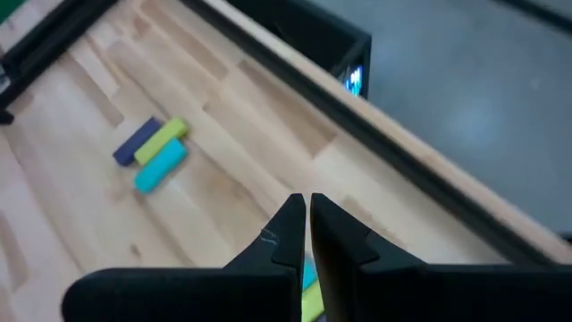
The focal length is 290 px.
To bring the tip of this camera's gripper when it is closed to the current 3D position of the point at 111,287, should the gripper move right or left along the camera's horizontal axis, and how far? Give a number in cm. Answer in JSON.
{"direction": "left", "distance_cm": 3.1}

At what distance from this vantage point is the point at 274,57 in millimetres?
368

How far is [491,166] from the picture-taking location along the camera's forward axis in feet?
3.451

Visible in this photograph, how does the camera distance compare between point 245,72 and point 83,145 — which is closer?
point 245,72

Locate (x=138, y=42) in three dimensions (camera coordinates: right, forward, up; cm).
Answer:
(-23.0, 45.7, 18.3)

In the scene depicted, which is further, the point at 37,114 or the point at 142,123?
the point at 37,114

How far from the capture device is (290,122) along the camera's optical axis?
1.161ft

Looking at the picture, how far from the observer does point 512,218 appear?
0.264 metres

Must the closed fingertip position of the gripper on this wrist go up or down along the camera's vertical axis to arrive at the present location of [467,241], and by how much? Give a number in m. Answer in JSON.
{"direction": "down", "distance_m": 0.060}

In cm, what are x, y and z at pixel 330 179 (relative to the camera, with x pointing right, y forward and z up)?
(5.1, 32.2, -2.3)

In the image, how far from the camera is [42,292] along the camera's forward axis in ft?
1.196

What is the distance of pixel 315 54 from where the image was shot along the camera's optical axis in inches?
29.39

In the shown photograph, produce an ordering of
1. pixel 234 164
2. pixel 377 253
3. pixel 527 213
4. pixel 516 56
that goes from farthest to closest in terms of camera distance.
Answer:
pixel 516 56, pixel 527 213, pixel 234 164, pixel 377 253

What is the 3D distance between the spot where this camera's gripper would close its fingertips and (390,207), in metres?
0.216

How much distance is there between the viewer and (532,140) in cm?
104.4

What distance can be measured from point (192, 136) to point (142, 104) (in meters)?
0.104

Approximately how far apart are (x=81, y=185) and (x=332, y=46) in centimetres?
62.1

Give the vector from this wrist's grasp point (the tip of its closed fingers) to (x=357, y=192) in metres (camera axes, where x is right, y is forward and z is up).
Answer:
(0.068, 0.202, -0.018)

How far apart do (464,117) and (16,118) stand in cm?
131.8

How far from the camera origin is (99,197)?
0.387 metres

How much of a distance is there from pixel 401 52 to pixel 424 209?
1.168m

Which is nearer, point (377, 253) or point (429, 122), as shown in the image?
point (377, 253)

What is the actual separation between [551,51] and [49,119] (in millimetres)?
1602

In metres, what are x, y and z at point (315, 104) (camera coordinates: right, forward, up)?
(0.037, 0.346, 0.064)

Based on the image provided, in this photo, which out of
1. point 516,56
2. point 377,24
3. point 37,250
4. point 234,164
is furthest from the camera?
point 377,24

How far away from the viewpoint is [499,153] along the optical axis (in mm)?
1058

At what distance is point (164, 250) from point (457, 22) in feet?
4.769
